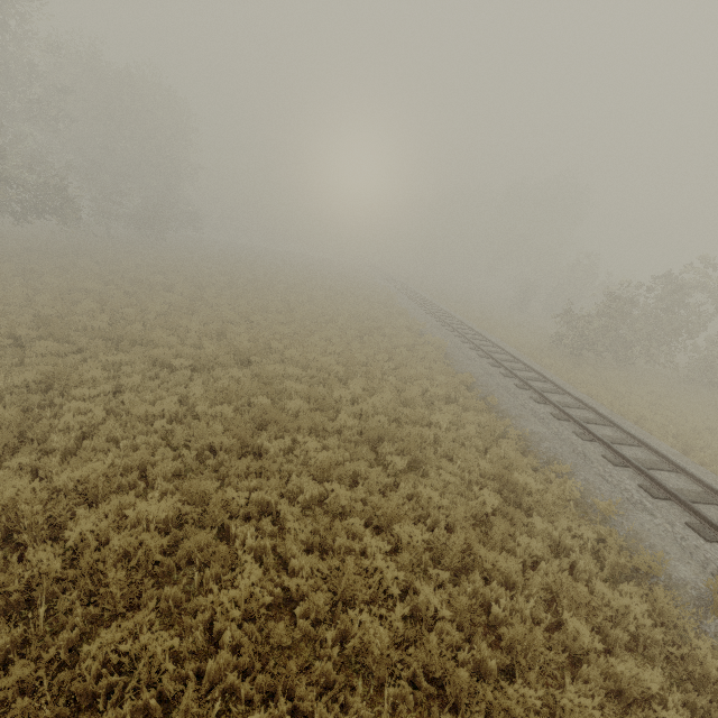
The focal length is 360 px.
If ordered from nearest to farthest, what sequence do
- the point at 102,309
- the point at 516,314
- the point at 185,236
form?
1. the point at 102,309
2. the point at 516,314
3. the point at 185,236

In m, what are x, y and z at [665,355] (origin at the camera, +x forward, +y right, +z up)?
(19.78, 16.91, 0.22)

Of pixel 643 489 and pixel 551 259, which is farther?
pixel 551 259

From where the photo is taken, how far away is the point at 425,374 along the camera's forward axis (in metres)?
14.8

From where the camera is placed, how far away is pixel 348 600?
5250mm

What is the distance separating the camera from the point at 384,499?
673 centimetres

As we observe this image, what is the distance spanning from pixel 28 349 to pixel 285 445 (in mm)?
8136

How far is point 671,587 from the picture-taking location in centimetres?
626

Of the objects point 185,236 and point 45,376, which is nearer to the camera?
point 45,376

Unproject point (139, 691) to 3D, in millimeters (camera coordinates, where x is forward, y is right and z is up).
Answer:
(3912, -2390, -3625)

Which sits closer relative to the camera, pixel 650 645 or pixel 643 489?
pixel 650 645

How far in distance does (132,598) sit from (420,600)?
393cm

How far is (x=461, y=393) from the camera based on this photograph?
527 inches

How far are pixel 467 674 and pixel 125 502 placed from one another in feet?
19.4

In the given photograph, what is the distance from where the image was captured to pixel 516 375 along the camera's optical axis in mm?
15062

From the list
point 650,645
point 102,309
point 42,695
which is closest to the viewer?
point 42,695

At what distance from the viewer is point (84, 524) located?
5.22 m

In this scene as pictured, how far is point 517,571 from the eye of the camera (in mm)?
6094

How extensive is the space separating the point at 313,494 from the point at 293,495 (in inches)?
17.6

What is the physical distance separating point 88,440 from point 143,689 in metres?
4.89

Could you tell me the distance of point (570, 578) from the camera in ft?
19.5

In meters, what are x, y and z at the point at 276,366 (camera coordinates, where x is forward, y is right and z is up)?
(11.91, -2.74, -0.24)

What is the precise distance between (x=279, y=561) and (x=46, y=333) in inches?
436
